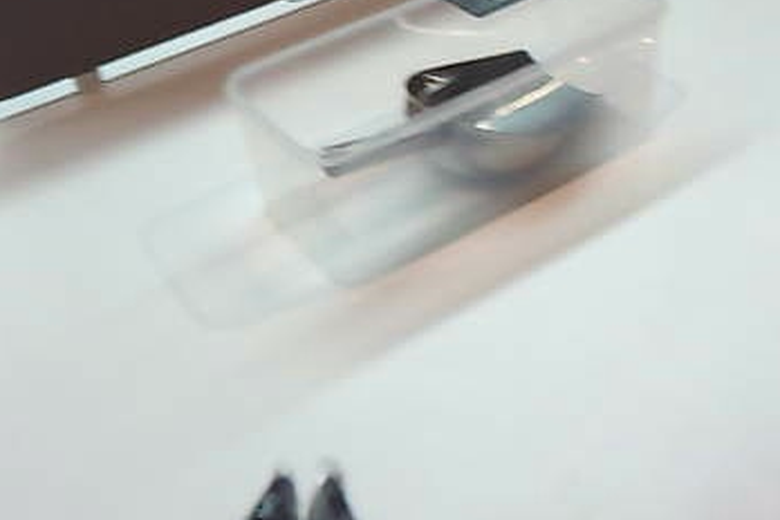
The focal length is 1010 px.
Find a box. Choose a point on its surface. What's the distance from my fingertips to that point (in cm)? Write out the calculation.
Where the fingertips would meet: at (315, 509), depth: about 21.8 cm
Box: at (440, 110), depth: about 59.5 cm
Ahead = object depth - fingertip depth = 59.5 - 21.8 = 37.7 cm
Right of the fingertips: about 4.1 cm
Down from the fingertips: about -8.7 cm
Total distance = sqrt(ahead^2 + right^2 + down^2) = sqrt(37.7^2 + 4.1^2 + (-8.7)^2) = 38.9 cm
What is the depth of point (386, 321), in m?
0.595
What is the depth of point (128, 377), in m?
0.578
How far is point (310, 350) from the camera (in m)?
0.581
